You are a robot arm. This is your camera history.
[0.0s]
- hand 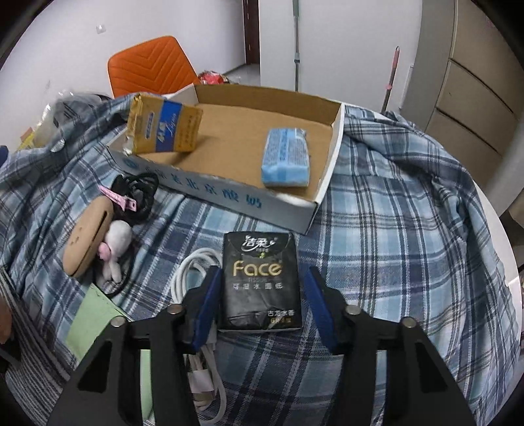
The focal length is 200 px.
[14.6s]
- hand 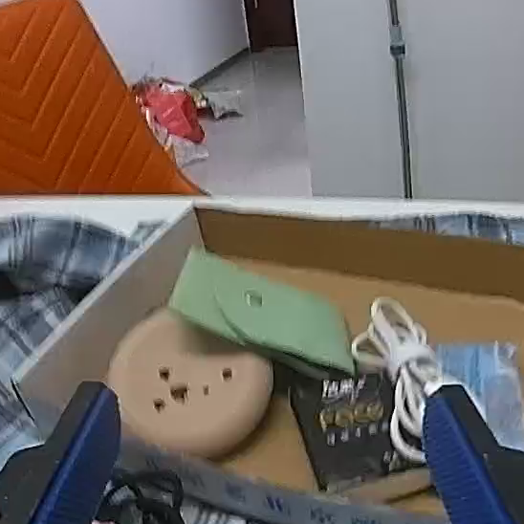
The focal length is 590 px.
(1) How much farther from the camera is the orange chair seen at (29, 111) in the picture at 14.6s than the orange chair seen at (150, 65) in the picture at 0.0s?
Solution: 32cm
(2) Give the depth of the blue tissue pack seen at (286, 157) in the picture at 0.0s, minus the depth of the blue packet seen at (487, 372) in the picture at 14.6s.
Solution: -8cm
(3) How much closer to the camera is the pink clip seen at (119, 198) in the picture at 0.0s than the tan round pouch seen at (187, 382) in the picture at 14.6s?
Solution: 12cm
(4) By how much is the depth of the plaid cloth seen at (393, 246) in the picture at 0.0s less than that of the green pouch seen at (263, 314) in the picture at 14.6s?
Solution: 15cm
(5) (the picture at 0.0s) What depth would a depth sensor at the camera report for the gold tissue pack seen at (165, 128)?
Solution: approx. 17cm
